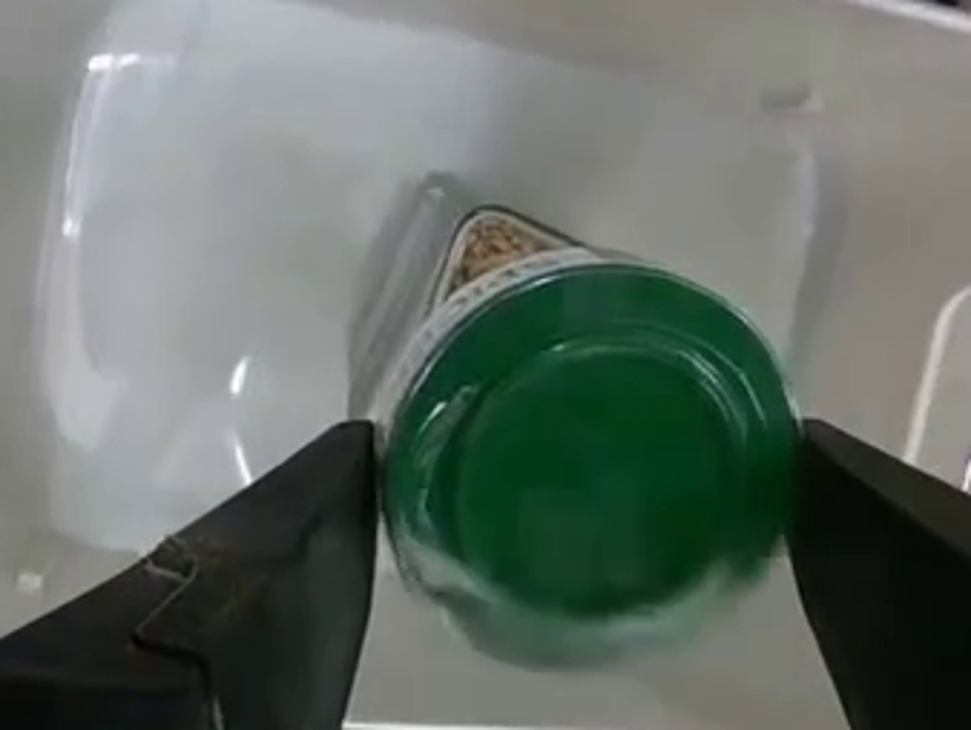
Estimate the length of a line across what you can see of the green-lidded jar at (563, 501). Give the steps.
Real size ≈ 4.5 cm
Endpoints: (504, 657), (654, 269)
Apparent size = √((654 - 504)² + (657 - 269)²) = 416 px
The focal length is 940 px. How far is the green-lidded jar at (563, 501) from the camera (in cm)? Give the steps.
Depth = focal length × real size / apparent size = 940 × 4.5 / 416 = 10.2 cm
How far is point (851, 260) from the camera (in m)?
0.206
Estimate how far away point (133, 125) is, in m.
0.192
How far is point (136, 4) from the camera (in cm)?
18.9
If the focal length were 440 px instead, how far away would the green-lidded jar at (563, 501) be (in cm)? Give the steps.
Depth = focal length × real size / apparent size = 440 × 4.5 / 416 = 4.8 cm
